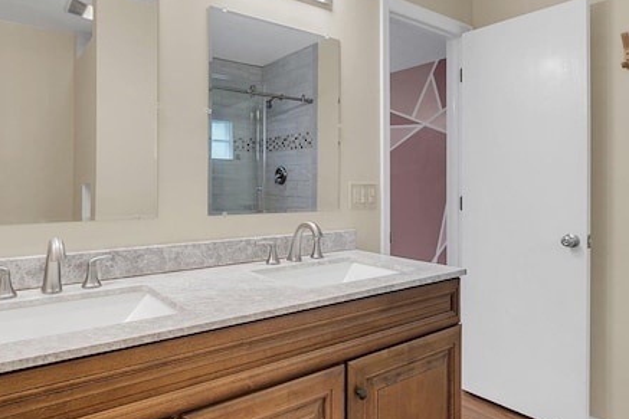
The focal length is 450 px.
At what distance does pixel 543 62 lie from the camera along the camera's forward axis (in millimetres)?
2231

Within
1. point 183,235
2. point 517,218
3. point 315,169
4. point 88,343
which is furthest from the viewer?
point 517,218

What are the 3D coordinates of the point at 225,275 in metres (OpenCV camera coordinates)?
(-0.29, 0.21, 1.46)

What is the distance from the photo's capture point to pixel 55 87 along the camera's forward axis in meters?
1.31

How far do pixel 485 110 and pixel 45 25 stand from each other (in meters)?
2.13

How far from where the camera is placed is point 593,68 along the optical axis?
222 cm

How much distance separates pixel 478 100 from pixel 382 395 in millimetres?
1803

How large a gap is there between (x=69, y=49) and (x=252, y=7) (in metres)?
0.71

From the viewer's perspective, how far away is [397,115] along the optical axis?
14.2 ft

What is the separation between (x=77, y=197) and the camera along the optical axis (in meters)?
1.37

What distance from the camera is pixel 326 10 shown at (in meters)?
1.95

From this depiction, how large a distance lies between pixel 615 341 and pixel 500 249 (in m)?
0.64

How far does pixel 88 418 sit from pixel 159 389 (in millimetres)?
135

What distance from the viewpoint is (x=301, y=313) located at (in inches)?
45.6

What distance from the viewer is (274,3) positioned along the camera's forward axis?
179 centimetres

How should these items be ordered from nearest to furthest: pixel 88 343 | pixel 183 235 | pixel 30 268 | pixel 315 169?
pixel 88 343 → pixel 30 268 → pixel 183 235 → pixel 315 169

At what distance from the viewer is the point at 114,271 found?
54.7 inches

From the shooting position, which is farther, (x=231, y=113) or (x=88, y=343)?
(x=231, y=113)

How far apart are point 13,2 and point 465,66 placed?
2.23m

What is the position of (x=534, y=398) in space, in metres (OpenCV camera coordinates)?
(1.10, 0.94, 2.35)

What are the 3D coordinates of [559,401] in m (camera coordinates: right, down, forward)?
(1.17, 0.91, 2.26)

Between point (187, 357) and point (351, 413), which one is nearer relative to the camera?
point (187, 357)
